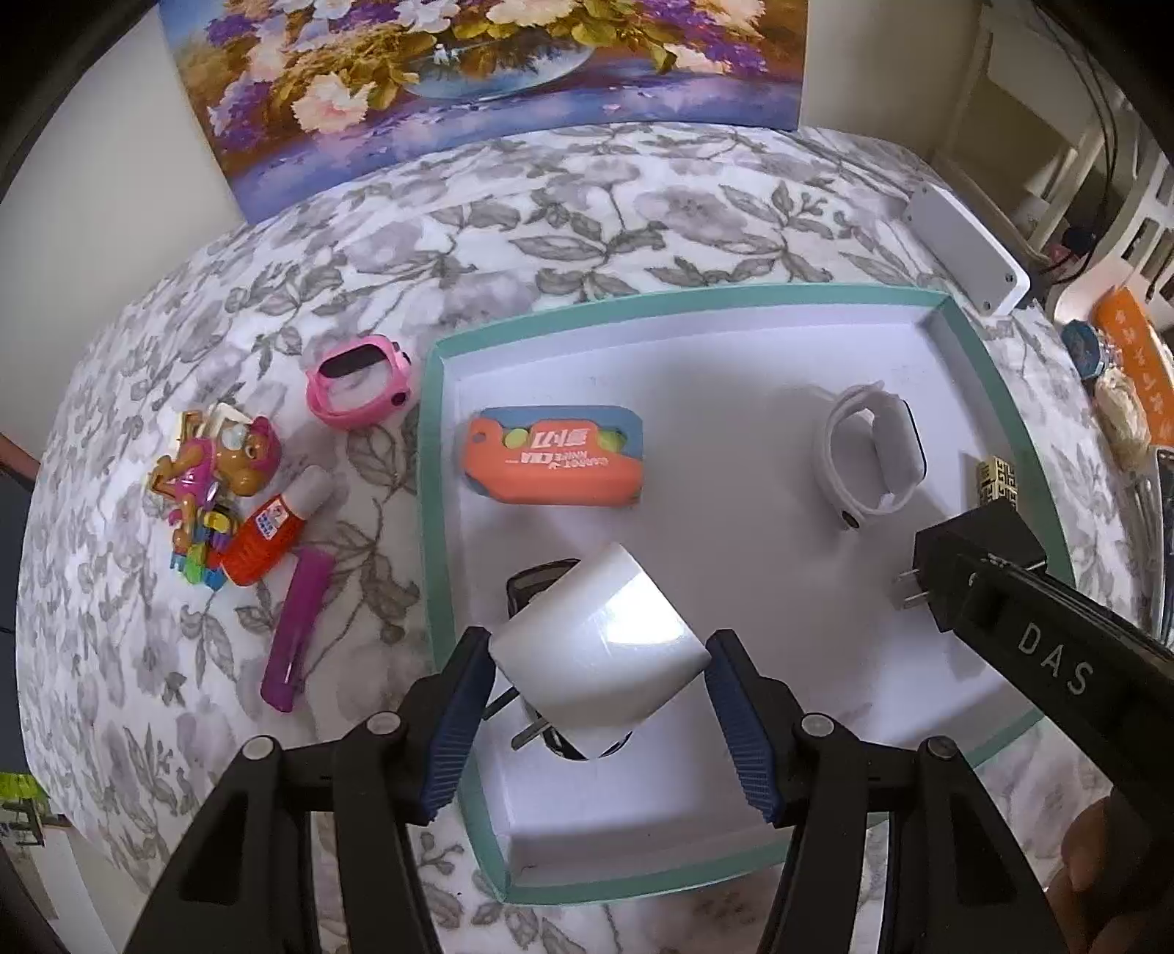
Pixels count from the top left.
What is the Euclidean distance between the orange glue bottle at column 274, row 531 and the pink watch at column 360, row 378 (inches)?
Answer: Somewhere around 3.8 inches.
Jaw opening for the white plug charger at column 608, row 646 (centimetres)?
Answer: About 4.0 centimetres.
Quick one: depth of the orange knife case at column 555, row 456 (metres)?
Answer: 0.166 metres from the camera.
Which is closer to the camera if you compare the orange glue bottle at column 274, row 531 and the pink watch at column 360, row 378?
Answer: The orange glue bottle is nearer the lens.
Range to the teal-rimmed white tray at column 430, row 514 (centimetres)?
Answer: About 16.3 centimetres from the camera.
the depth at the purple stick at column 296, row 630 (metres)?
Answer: Close to 0.167 metres.
